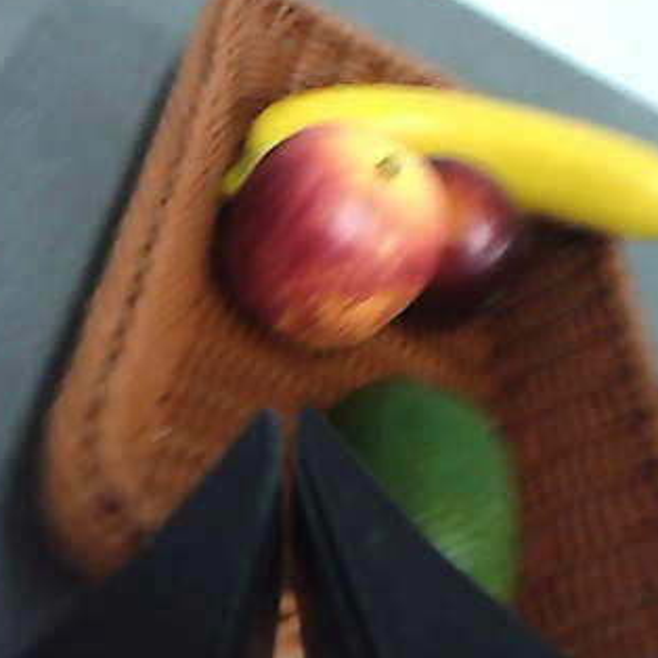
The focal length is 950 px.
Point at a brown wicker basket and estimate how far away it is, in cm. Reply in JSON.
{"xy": [120, 399], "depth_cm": 20.8}
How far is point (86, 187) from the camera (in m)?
0.350
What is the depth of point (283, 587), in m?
0.125
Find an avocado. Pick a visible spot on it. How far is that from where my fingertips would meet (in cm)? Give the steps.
Where the fingertips would meet: pixel (295, 437), depth ≈ 12.3 cm
Avocado: pixel (439, 478), depth ≈ 24.4 cm
Forward = object depth - fingertip depth = 24.4 - 12.3 = 12.1 cm
Right of the fingertips ≈ 3.8 cm
Down from the fingertips ≈ 4.0 cm
Straight-line distance = √(forward² + right² + down²) = √(12.1² + 3.8² + 4.0²) = 13.3 cm
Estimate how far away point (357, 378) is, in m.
0.336
